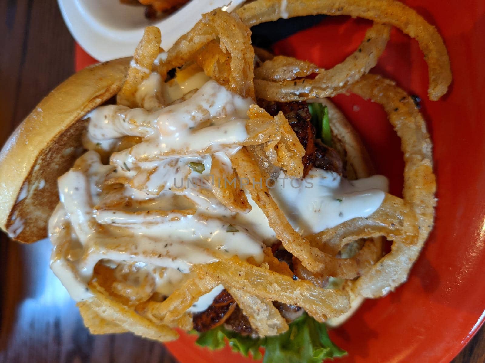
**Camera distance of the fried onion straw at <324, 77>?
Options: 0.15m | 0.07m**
0.15m

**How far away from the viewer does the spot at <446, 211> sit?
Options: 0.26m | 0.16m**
0.16m

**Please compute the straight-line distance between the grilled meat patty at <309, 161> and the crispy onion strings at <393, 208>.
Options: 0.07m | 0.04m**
0.04m

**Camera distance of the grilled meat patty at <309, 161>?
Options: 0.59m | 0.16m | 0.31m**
0.16m

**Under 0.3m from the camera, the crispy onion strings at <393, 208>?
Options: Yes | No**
Yes

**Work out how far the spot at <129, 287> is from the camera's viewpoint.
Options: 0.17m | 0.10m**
0.17m

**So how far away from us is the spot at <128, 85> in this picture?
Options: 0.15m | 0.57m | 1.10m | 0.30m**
0.15m

